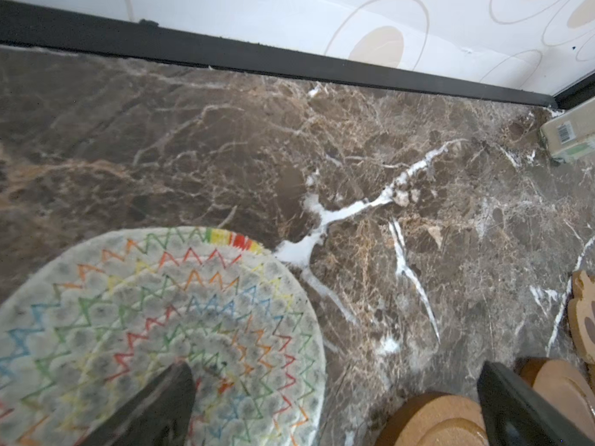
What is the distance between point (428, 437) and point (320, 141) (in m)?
0.15

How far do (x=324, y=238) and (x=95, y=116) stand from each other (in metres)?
0.11

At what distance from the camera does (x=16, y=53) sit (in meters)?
0.12

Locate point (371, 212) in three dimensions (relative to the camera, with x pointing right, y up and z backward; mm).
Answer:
(44, 6, -167)

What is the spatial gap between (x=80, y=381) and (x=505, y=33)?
381mm

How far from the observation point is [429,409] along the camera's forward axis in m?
0.14

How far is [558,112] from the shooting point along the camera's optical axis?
0.35m

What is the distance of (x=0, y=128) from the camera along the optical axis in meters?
0.11

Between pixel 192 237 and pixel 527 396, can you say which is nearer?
pixel 527 396

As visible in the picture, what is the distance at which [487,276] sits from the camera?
19.5 centimetres

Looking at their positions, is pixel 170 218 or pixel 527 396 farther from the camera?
pixel 170 218

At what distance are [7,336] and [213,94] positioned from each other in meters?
0.11

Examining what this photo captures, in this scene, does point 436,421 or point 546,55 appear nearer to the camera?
point 436,421

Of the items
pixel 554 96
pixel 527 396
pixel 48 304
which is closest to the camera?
pixel 527 396

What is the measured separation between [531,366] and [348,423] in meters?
0.15

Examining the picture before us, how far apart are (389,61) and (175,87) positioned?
0.19 meters

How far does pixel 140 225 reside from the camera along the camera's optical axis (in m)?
0.12

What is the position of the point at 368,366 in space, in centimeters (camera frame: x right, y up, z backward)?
(3.5, -6.6, -14.1)

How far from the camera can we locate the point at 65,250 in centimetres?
10.9

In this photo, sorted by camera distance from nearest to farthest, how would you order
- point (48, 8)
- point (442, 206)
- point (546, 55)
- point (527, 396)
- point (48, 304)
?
point (527, 396) → point (48, 304) → point (48, 8) → point (442, 206) → point (546, 55)

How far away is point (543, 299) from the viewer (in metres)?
0.22

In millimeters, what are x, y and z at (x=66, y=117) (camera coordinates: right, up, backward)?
(-84, 37, -120)

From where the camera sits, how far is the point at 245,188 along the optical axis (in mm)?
140
